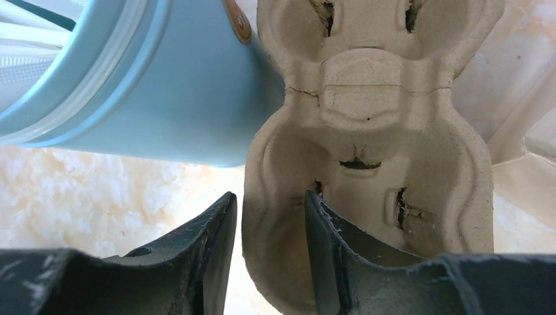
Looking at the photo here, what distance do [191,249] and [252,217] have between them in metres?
0.056

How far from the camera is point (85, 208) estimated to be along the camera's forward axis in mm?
268

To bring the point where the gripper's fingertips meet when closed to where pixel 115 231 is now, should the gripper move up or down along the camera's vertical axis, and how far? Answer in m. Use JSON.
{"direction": "down", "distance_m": 0.045}

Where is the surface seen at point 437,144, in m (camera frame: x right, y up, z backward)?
(0.073, 0.007, -0.129)

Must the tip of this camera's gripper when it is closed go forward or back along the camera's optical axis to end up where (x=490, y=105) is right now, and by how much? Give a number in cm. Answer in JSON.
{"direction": "forward", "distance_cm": 2.4}

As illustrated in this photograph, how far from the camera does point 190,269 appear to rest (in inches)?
2.69

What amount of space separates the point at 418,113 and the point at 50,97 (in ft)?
0.455

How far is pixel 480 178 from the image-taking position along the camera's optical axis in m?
0.112

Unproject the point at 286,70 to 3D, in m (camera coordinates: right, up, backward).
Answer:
(0.004, 0.043, -0.136)

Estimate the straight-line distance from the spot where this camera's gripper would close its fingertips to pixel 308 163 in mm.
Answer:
28

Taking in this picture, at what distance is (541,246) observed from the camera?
15.9 centimetres

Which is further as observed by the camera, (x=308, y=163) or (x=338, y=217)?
(x=308, y=163)

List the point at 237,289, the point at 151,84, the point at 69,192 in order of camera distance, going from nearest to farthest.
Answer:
the point at 151,84
the point at 237,289
the point at 69,192

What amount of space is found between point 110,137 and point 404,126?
126 millimetres

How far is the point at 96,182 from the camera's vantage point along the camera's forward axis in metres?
0.266

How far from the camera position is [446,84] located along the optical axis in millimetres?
123

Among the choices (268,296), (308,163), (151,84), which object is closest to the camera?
(151,84)

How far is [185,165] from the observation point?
9.34 inches

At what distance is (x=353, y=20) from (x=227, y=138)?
96 mm

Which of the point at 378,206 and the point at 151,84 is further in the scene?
the point at 378,206

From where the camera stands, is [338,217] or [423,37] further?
[423,37]

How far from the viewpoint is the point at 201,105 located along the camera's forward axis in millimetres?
125

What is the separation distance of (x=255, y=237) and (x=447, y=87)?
109 millimetres

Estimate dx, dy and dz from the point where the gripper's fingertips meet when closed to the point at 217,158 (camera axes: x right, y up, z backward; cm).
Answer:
(-3.6, 2.1, -4.0)

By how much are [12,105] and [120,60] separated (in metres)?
0.030

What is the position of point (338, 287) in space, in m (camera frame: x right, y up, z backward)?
(0.016, -0.034, -0.074)

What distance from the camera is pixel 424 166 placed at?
14.0 centimetres
